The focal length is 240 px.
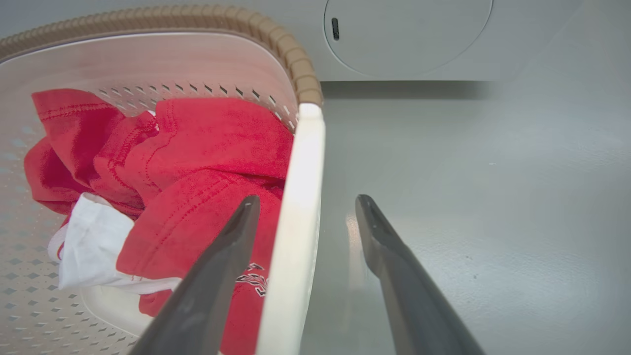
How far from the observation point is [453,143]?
228 millimetres

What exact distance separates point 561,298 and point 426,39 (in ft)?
0.74

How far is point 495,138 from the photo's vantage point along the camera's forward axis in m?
0.22

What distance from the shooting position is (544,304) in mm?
164

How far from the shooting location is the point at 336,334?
0.532 ft

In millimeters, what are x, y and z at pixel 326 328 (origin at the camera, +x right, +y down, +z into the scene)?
(8, 88, 161)

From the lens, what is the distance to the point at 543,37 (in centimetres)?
18.7

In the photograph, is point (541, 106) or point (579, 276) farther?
point (541, 106)

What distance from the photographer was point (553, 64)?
222 millimetres

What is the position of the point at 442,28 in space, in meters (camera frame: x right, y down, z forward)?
(0.105, -0.139, 0.194)

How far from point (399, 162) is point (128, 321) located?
0.965 feet

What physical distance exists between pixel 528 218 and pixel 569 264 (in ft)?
0.14

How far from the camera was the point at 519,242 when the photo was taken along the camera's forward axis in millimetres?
188

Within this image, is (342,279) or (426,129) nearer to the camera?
(342,279)

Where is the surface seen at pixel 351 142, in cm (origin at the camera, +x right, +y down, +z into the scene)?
(3.8, -5.6, 25.1)

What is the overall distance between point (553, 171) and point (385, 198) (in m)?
0.14

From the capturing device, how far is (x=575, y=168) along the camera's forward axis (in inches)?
7.68

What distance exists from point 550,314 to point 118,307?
0.36 m

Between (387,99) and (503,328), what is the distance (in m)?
0.23

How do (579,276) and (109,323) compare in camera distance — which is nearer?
(579,276)

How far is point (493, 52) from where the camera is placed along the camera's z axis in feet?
0.68
